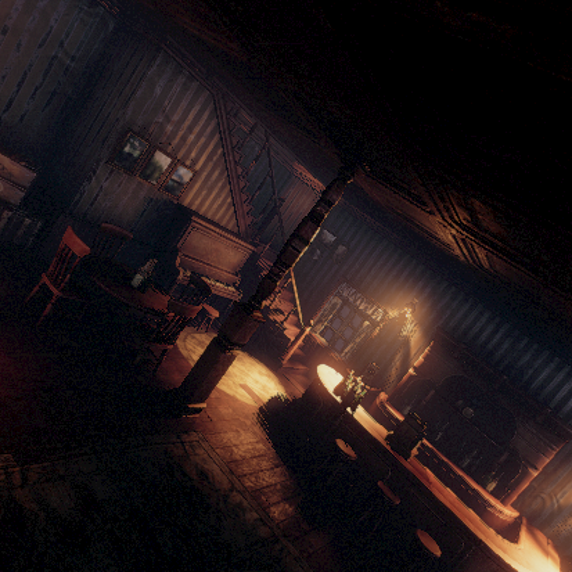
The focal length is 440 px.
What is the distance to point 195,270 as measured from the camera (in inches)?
355

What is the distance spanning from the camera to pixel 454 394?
8706 mm

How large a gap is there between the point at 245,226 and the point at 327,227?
2200 millimetres

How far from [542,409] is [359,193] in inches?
202

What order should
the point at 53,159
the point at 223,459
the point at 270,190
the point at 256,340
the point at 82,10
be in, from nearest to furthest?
the point at 223,459, the point at 82,10, the point at 53,159, the point at 256,340, the point at 270,190

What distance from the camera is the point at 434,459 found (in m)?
7.93

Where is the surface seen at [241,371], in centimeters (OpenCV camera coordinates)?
(-81, 165, 836)

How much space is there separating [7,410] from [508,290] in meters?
6.32

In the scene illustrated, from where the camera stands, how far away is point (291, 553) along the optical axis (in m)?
4.58

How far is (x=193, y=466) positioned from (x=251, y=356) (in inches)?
177

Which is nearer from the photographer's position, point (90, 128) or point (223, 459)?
point (223, 459)

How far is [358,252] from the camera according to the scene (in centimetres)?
1066

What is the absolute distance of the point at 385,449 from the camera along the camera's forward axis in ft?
20.9

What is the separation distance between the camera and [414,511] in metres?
6.04

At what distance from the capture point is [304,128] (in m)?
6.10

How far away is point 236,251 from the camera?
9.69m

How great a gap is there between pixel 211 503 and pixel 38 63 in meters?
6.90

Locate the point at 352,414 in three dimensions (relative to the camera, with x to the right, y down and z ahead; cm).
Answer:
(106, 206, 680)

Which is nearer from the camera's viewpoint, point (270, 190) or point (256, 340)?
point (256, 340)

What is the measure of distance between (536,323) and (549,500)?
3344mm

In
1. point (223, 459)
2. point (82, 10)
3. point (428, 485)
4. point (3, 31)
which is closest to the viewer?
point (223, 459)

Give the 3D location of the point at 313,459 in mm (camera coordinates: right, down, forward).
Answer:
(458, 2824, 6950)

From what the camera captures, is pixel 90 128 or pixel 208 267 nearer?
pixel 90 128
